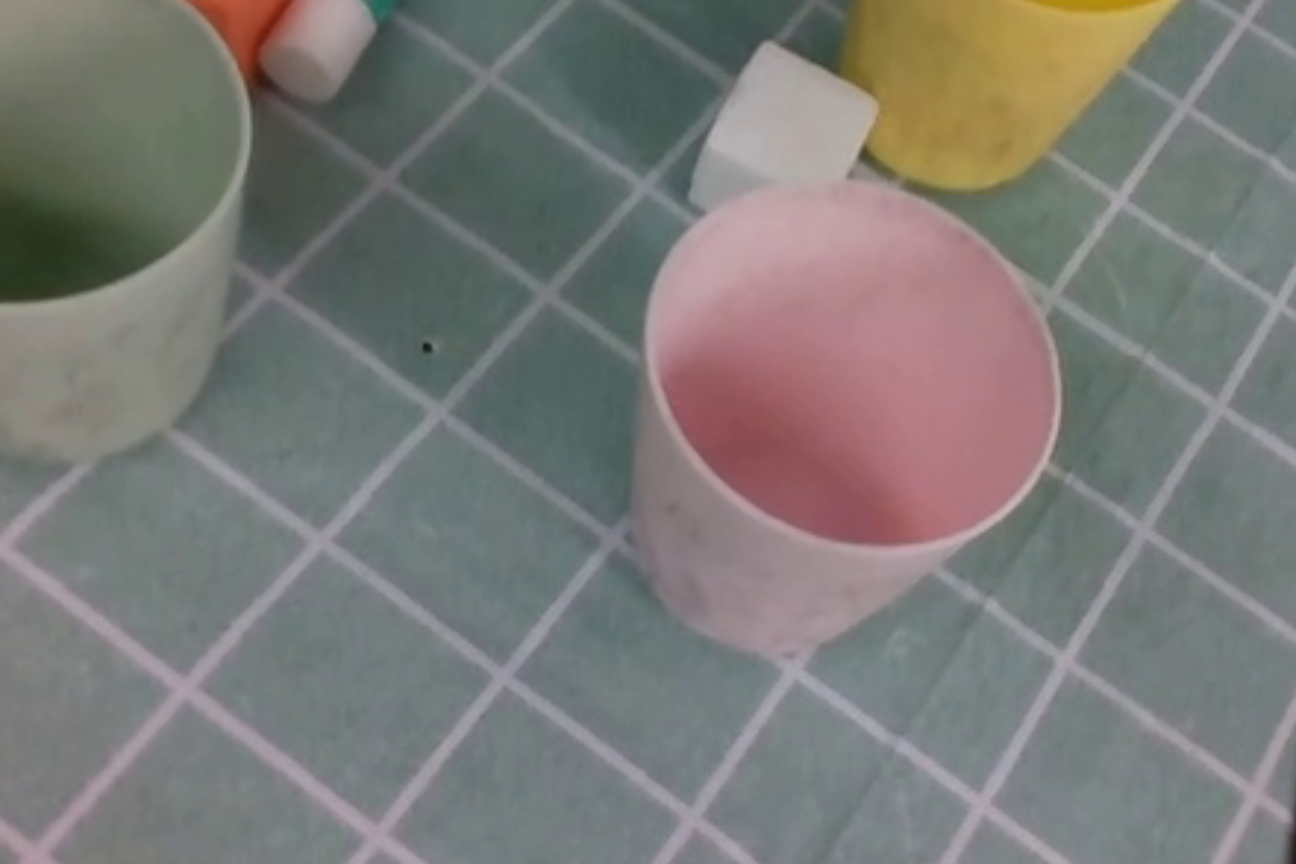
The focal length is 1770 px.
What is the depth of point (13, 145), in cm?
37.2
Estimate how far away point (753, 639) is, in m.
0.378
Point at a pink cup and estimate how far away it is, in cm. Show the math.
Position in the image: (850, 409)
Opposite edges: (637, 531), (999, 260)
Apparent size = sqrt((999 - 637)^2 + (531 - 260)^2) = 452 px
Physical size: about 9.2 cm
Depth = focal length * physical size / apparent size = 1770 * 9.2 / 452 = 36.0 cm
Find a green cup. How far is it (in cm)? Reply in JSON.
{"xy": [19, 127], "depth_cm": 37.0}
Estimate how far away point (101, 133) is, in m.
0.376
